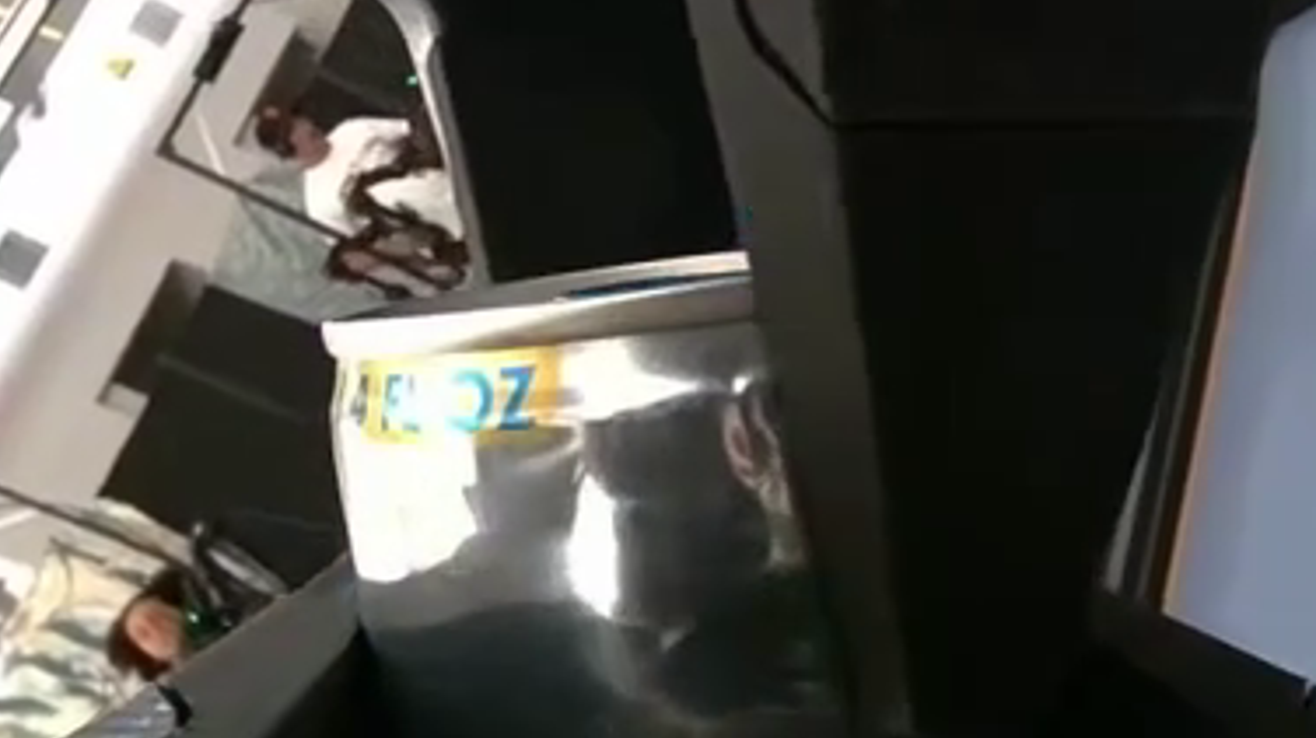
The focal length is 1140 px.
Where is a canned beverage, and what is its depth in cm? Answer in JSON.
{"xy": [589, 599], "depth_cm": 8.0}
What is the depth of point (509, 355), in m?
0.08
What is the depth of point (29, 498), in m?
3.68
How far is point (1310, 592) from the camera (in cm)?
38.8
